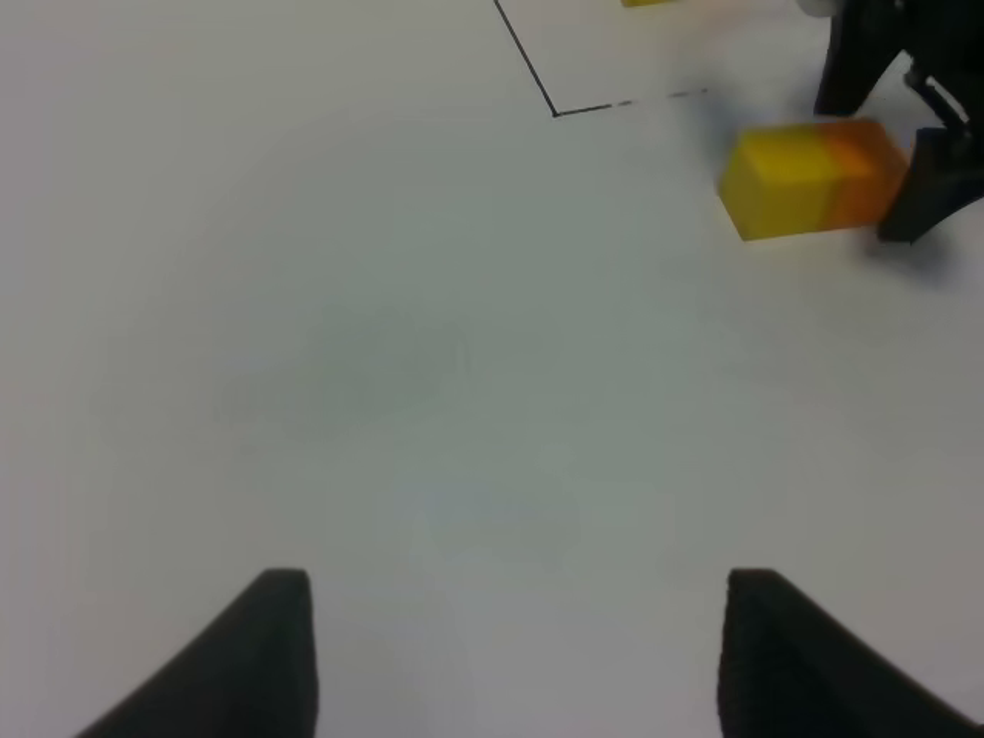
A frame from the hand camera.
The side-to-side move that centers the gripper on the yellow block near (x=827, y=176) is 16 centimetres right.
